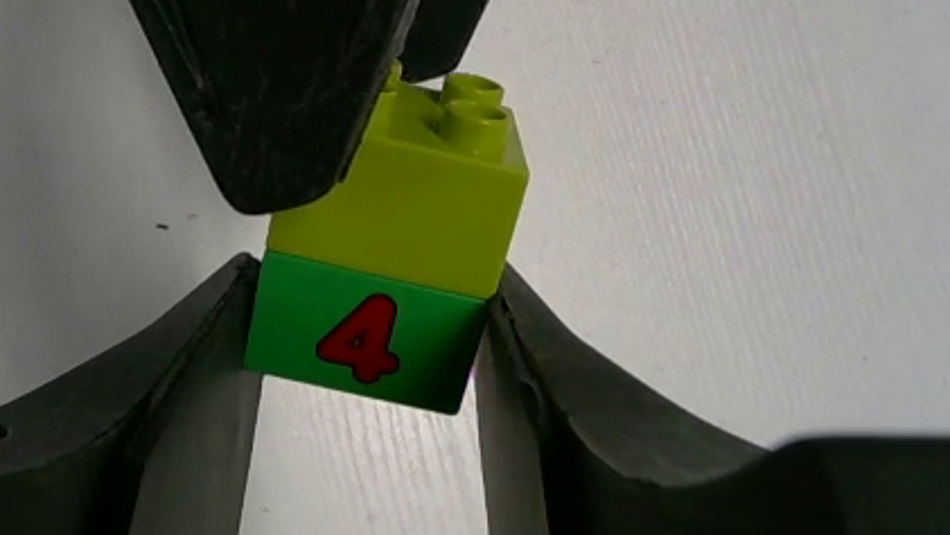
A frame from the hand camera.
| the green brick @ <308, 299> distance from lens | 0.121 m |
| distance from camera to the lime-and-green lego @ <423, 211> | 0.117 m |
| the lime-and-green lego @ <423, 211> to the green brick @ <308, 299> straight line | 0.020 m |
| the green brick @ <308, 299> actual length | 0.031 m |
